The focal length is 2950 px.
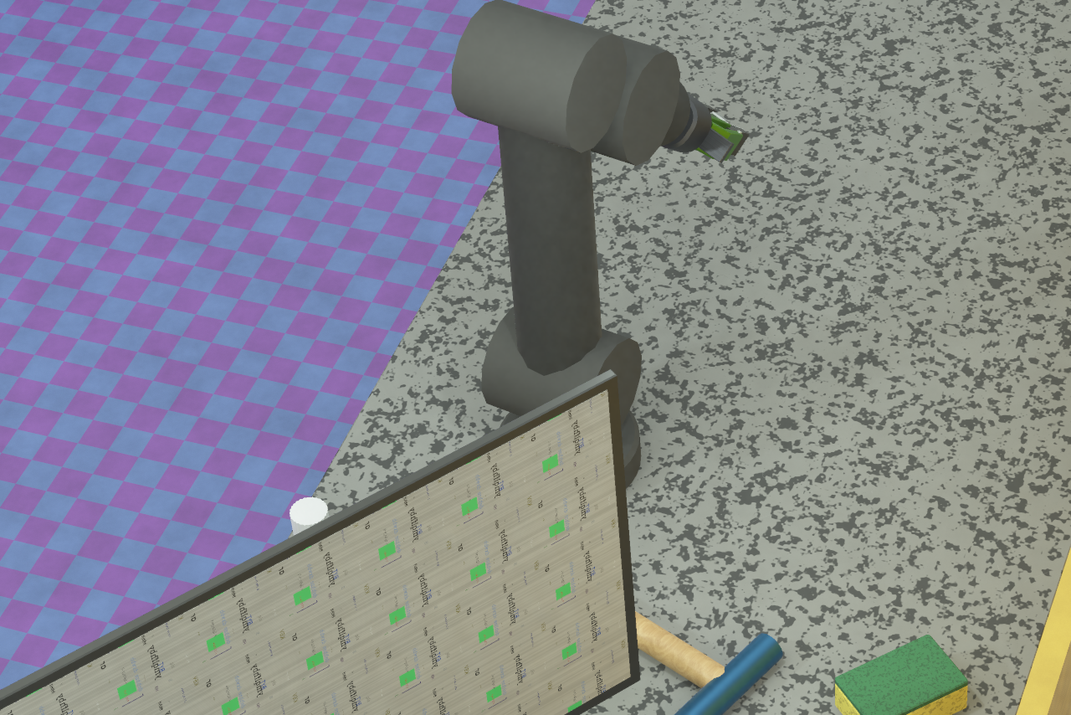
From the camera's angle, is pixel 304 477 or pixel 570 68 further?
pixel 304 477

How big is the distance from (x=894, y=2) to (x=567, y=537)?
1135 mm

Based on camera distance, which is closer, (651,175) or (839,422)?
(839,422)

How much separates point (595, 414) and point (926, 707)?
1.578ft

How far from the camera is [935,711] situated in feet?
7.77

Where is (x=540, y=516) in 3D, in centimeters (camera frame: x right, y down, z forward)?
(0.4, 11.1, 207.2)

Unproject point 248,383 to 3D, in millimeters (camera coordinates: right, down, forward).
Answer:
(-360, 32, 3702)

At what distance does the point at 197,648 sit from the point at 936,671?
0.70 m

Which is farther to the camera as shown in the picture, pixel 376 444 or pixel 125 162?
pixel 125 162

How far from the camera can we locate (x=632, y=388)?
2554 mm

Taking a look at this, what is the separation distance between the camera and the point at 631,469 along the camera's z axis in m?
2.58

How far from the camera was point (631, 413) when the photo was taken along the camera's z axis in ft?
8.57

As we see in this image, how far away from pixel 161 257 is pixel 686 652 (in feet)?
5.36

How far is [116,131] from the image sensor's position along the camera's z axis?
408.2 centimetres

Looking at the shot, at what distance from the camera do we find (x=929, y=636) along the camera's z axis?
7.873ft

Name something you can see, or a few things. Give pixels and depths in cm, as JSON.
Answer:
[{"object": "sponge", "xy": [904, 683], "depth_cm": 236.7}]

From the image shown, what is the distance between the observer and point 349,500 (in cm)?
260.7

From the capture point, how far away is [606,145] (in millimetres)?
2377
